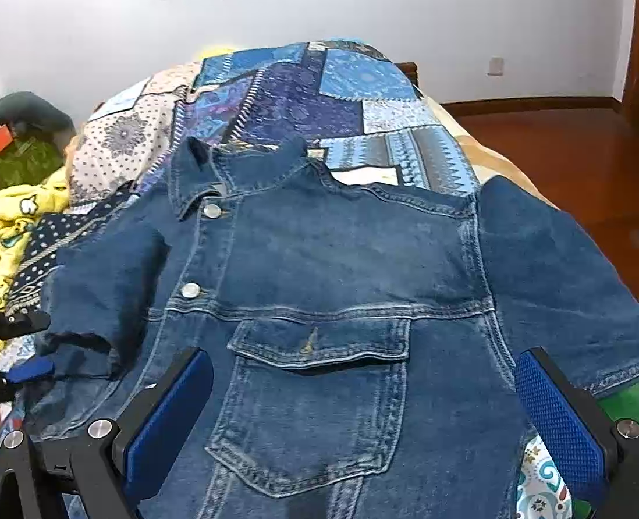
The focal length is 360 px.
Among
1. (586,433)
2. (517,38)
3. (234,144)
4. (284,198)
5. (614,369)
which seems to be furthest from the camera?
(517,38)

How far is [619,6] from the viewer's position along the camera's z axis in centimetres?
101.8

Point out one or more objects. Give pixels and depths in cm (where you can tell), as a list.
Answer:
- yellow blanket (6, 228)
- patchwork quilt (315, 100): 61.1 cm
- blue denim short-sleeved jacket (326, 287): 28.9 cm
- chest pocket (315, 391): 22.3 cm

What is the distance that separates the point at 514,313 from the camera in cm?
22.1

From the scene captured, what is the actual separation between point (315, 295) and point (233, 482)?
0.524ft

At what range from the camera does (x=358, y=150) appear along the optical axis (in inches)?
19.18

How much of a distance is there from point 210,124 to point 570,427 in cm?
64.3

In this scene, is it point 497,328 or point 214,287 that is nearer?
point 497,328

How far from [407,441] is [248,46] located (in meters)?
1.548

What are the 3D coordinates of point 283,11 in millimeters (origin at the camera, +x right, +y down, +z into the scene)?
(-176, -1004, 1211)

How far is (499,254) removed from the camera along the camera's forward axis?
0.800 ft

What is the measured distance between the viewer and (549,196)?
107.6 centimetres

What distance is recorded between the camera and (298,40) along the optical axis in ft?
4.294

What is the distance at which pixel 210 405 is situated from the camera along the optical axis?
22.3cm

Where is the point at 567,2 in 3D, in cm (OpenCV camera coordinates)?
(116.1, -126.9, 108.5)

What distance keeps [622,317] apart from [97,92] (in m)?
1.911

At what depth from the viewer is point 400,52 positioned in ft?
4.473

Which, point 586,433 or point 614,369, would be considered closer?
point 586,433
